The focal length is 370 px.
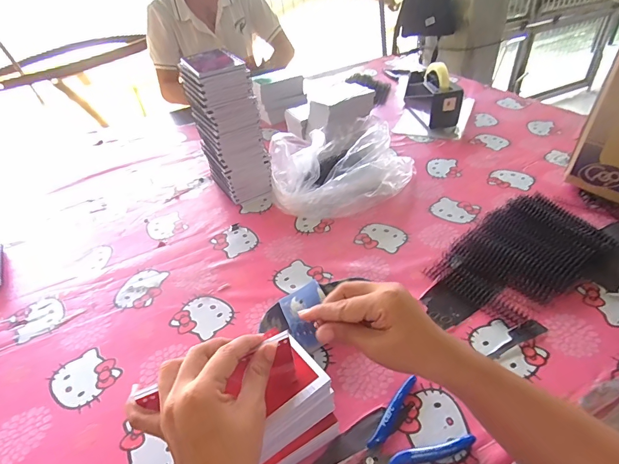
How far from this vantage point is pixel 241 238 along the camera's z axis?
67.9cm

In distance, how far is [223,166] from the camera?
2.322 feet

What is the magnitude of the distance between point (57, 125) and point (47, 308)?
1.253 m

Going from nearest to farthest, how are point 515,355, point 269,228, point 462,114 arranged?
point 515,355
point 269,228
point 462,114

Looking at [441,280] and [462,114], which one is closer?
[441,280]

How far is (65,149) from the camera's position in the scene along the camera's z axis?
1.045 meters

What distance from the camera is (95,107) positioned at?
1.573m

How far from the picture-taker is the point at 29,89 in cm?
143.8

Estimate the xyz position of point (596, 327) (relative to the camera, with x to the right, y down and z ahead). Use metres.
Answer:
(0.368, 0.122, 0.478)

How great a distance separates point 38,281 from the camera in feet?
2.069

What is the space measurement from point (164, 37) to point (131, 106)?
0.479 meters

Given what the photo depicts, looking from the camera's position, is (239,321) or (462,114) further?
(462,114)

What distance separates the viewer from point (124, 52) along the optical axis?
1.555 meters

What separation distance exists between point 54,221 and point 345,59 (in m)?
1.773

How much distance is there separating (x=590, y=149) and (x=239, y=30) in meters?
1.152

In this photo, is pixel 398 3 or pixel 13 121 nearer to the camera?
pixel 13 121

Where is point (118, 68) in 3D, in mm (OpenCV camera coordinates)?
(-802, -685, 1564)

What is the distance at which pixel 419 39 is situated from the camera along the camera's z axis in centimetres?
219.1

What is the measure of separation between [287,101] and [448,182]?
0.530m

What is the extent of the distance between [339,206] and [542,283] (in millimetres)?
343

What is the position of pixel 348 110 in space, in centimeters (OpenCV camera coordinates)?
(8.7, -27.2, 83.6)

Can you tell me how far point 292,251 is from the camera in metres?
0.640

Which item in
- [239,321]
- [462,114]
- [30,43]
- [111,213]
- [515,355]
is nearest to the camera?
[515,355]
